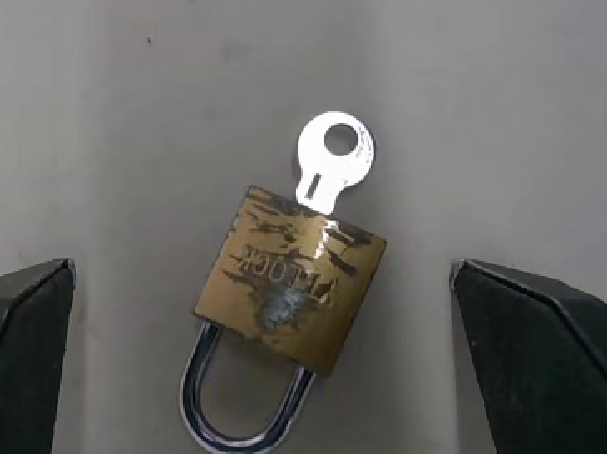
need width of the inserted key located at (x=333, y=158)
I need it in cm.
1.1 cm
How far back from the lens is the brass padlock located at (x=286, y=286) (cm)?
9.6 cm
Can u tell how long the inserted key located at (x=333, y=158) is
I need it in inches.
0.6 in
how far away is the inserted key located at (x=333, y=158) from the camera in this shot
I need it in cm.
10.2 cm
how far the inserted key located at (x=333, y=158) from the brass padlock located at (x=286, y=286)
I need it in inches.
0.9 in
